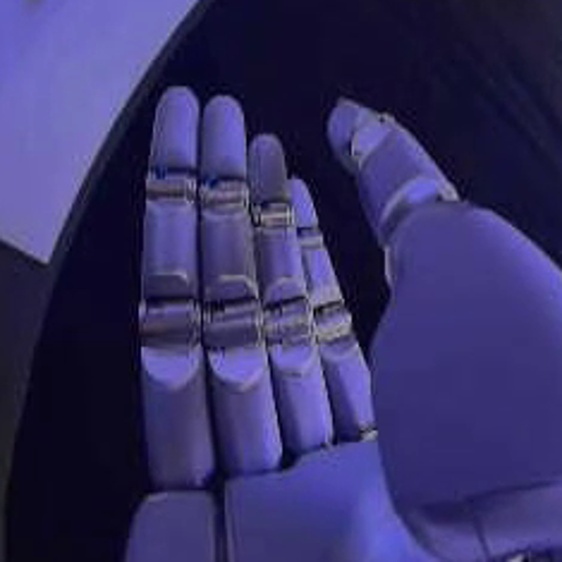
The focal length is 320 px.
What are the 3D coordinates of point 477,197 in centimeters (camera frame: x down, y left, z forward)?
(-18.4, -52.6, 75.2)

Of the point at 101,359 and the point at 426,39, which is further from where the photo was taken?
the point at 426,39

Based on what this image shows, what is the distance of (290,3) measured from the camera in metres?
0.686

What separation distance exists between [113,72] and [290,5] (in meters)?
0.665

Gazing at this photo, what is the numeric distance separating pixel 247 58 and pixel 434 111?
0.500 metres

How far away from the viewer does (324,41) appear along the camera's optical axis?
0.695 meters

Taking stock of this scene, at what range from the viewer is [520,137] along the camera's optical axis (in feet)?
2.723

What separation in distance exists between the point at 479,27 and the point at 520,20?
375mm

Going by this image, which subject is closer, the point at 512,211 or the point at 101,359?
the point at 101,359

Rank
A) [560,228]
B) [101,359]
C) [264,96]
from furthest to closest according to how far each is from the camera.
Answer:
[560,228]
[264,96]
[101,359]

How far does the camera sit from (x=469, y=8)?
2.808ft

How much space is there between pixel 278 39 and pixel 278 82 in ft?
0.316

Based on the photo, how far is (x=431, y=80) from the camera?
2.505 ft

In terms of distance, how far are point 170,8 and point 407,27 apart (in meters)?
0.828

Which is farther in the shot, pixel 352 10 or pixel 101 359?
pixel 352 10

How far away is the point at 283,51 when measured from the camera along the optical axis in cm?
66.7

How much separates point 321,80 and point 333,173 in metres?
0.191

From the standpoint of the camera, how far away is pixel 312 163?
0.657 m

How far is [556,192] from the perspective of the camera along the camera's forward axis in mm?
843

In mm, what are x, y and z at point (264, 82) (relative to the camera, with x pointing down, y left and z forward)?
(-333, 51, 649)

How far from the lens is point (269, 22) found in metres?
0.666

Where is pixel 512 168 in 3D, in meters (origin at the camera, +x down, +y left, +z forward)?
(-0.286, -0.713, 0.804)

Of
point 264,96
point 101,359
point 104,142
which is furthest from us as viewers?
point 264,96
